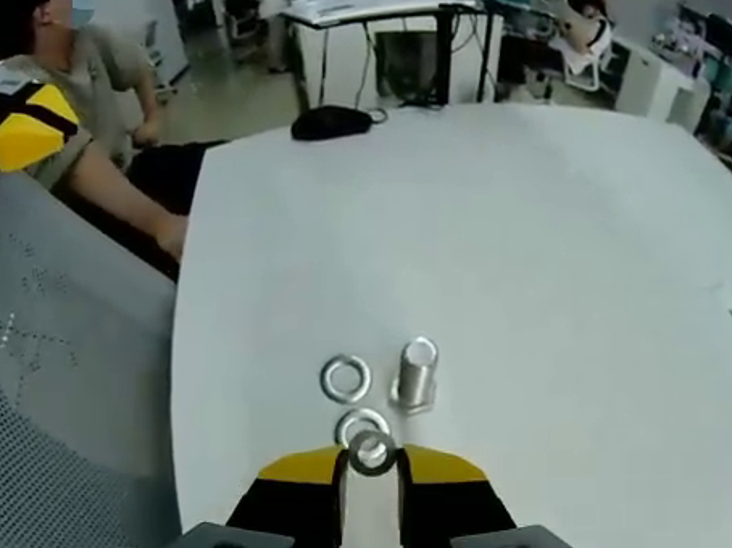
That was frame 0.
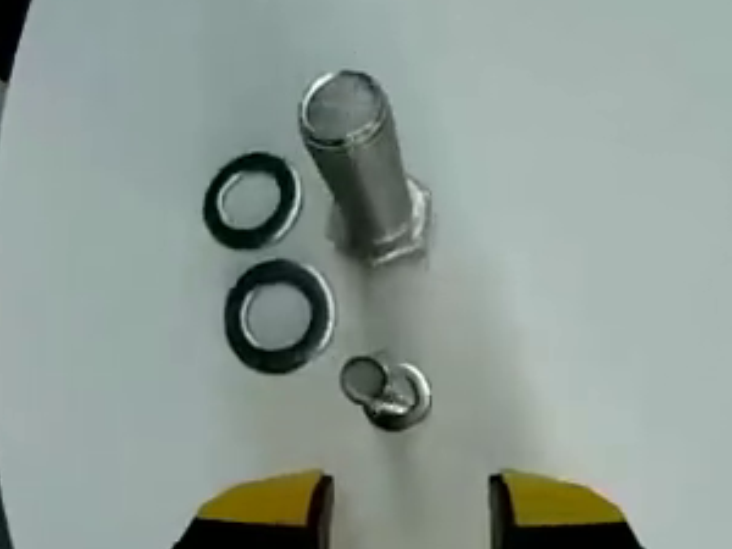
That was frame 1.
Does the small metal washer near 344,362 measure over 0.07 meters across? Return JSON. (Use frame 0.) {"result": false}
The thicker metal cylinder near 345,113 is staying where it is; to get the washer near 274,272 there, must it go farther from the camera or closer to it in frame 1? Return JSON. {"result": "closer"}
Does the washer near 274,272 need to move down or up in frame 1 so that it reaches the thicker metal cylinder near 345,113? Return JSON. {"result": "up"}
